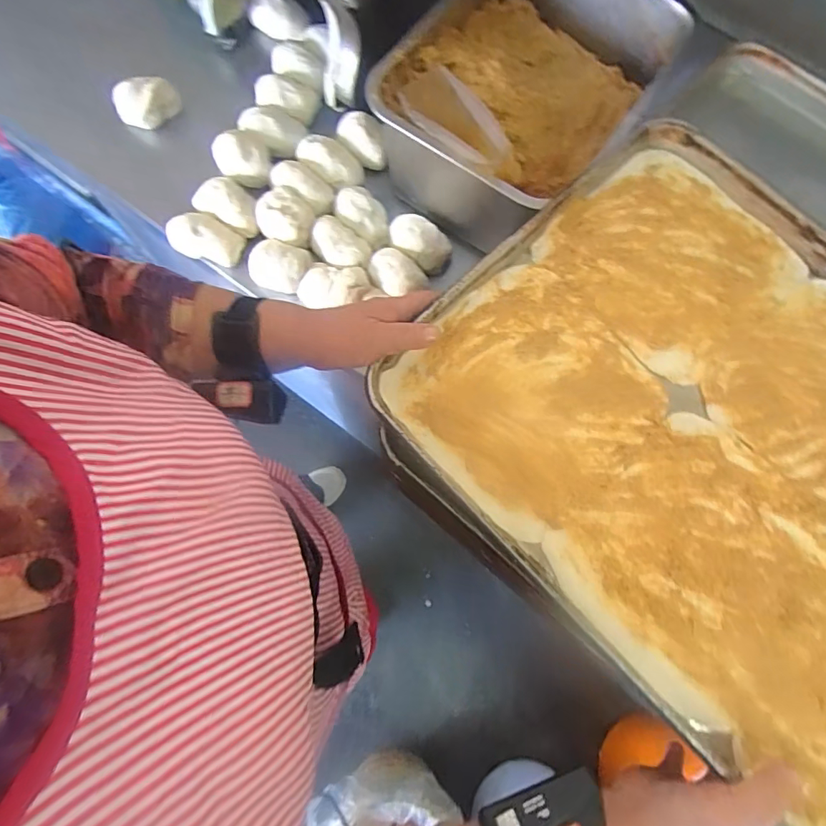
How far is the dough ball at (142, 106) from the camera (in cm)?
64.6
